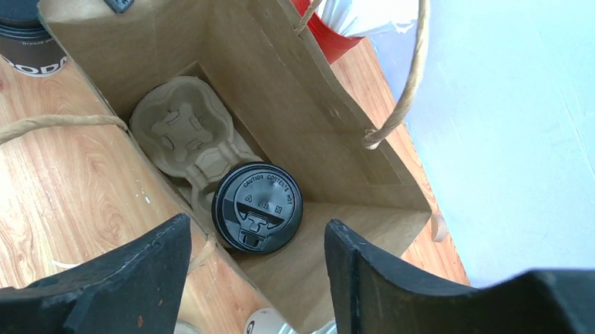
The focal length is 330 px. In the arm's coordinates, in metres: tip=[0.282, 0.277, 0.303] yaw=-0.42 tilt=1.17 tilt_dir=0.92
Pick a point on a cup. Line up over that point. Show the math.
Cup: pixel (7, 21)
Going straight down, the gripper lands at: (154, 248)
Offset right in the image ≈ -0.146 m
Offset up in the image ≈ 0.176 m
Image right, in the arm's axes = (cos(yaw), sin(yaw)) = (cos(-0.42), sin(-0.42)) = (0.913, -0.408)
Image up, in the arm's axes = (-sin(yaw), cos(yaw)) = (0.408, 0.913)
Move = offset right × image right + offset up × image up = -0.146 × (0.913, -0.408) + 0.176 × (0.408, 0.913) = (-0.061, 0.220) m
New position = tip + move = (0.282, 0.277) + (-0.061, 0.220) = (0.221, 0.497) m
Length of the move = √((-0.061)² + 0.220²) = 0.228 m
Lined up before moving (within 0.02 m)? 0.228 ≥ 0.02, so no
